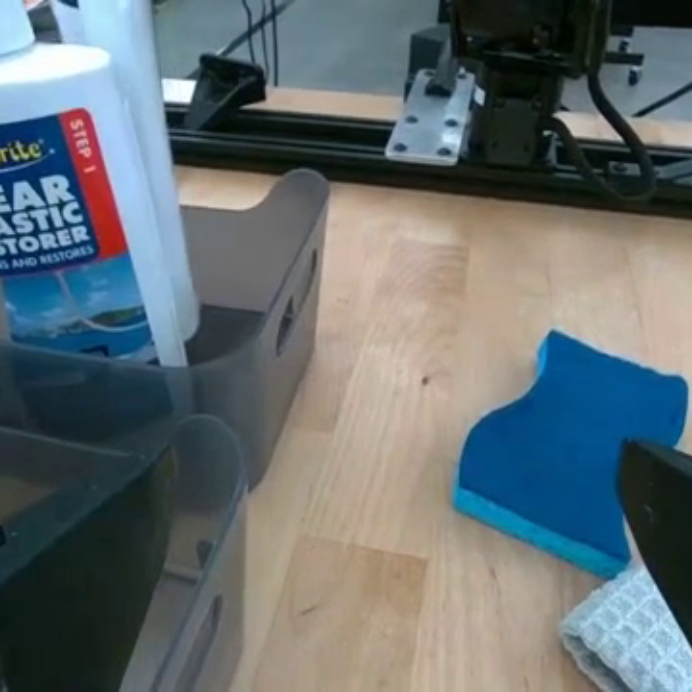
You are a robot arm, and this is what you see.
Measured from the fingertips, the blue sponge is 15.2 cm away.
Along the gripper's pointing direction, the blue label at [12, 175] lies ahead of the fingertips by 8.3 cm.
In the plane perpendicular to the gripper's axis, the tool must move to align with the blue label at [12, 175] by 10.1 cm left and 4.3 cm up.
